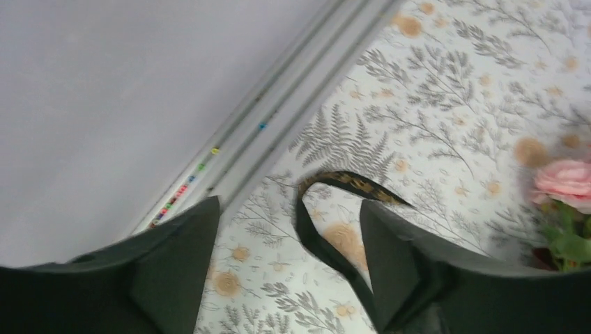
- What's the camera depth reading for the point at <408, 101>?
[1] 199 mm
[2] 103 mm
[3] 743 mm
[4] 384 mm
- [4] 384 mm
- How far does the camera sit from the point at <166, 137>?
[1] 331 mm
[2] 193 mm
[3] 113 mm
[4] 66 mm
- [1] 331 mm
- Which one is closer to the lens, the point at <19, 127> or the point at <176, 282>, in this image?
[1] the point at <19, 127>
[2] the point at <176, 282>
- [2] the point at <176, 282>
